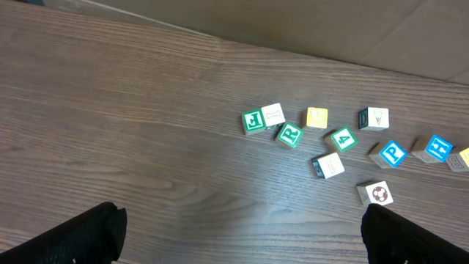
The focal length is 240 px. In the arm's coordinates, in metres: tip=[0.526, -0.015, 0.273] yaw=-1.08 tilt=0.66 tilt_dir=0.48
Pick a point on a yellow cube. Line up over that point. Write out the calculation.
Yellow cube: at (315, 114)
Where the gripper would land: (232, 191)
Error right in the image ≈ 0.123 m
Error up in the image ≈ 0.114 m
Image right, in the arm's axes = (cos(yaw), sin(yaw)) = (cos(-1.08), sin(-1.08)) = (0.471, -0.882)
Image up, in the arm's axes = (-sin(yaw), cos(yaw)) = (0.882, 0.471)
Move = error right × image right + error up × image up = 0.123 × (0.471, -0.882) + 0.114 × (0.882, 0.471) = (0.158, -0.055) m
Target = tip + move = (0.526, -0.015) + (0.158, -0.055) = (0.684, -0.070) m
Length of the move = √(0.158² + (-0.055)²) = 0.167 m
Lined up to begin with (within 0.02 m)? 0.167 ≥ 0.02, so no
